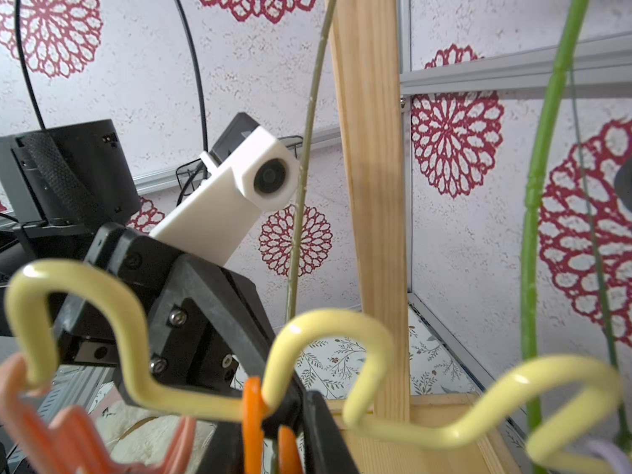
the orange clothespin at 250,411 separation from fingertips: 0.032 m
